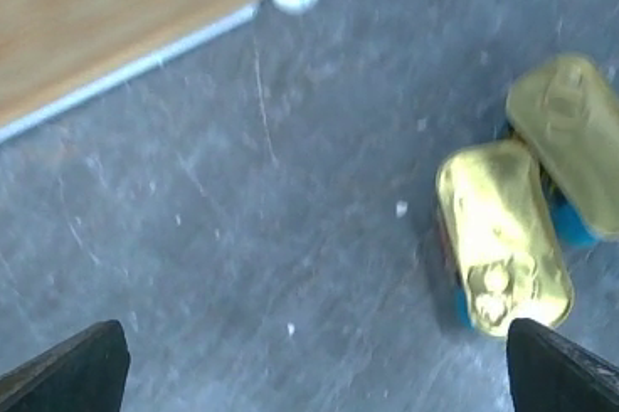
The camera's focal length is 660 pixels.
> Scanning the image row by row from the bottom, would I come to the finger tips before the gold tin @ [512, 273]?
Yes.
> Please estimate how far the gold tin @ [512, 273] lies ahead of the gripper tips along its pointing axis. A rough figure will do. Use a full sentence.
Measured along the approach axis, the fingertips are short of the gold tin @ [512, 273] by 13 cm.
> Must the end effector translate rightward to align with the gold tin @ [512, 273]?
yes
